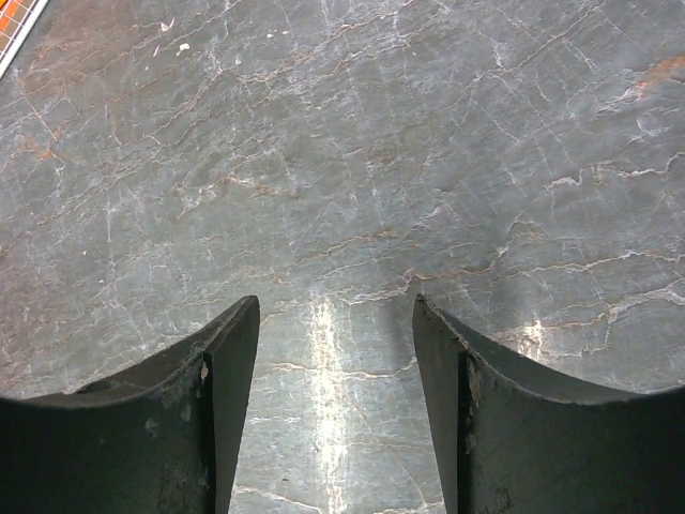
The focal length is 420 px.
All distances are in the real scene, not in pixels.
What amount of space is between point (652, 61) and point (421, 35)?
11.1cm

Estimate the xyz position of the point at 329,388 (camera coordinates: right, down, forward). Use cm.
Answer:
(-0.6, 7.0, 22.3)

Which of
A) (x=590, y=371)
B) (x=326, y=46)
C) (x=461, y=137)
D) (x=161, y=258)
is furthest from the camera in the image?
(x=161, y=258)

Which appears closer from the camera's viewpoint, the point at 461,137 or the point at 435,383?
the point at 435,383

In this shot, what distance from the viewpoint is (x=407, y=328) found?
21.4cm

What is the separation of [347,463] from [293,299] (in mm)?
90

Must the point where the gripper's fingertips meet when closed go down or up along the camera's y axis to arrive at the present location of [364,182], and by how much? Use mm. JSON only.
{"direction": "up", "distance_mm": 59}

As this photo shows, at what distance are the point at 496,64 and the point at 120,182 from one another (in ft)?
0.804

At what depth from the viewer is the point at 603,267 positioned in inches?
7.44

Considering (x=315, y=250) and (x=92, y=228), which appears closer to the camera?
(x=315, y=250)

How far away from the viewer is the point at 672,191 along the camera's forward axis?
184 mm

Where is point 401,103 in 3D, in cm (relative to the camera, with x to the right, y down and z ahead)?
(3.3, -8.4, 22.7)

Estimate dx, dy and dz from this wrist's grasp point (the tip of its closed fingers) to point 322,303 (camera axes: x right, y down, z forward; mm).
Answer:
(-8, 7, 80)

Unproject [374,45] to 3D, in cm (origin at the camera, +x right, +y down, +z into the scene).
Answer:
(1.9, -12.0, 23.5)

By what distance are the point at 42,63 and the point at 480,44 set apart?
32.3cm

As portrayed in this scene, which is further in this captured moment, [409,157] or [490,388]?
[409,157]

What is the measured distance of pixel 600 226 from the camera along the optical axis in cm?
19.1

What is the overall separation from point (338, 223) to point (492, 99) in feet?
0.334

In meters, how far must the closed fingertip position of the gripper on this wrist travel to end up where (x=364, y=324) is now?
0.075

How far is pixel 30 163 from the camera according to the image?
31.3 centimetres

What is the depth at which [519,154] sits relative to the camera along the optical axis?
0.205 m

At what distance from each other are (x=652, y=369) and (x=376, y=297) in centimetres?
12.7

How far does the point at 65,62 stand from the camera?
0.312 metres

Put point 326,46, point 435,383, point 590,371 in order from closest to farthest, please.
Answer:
1. point 435,383
2. point 590,371
3. point 326,46

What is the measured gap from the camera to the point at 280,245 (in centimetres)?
24.1

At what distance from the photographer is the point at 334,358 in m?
0.224

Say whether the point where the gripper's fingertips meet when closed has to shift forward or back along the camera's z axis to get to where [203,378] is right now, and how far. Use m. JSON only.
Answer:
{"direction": "back", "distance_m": 0.061}
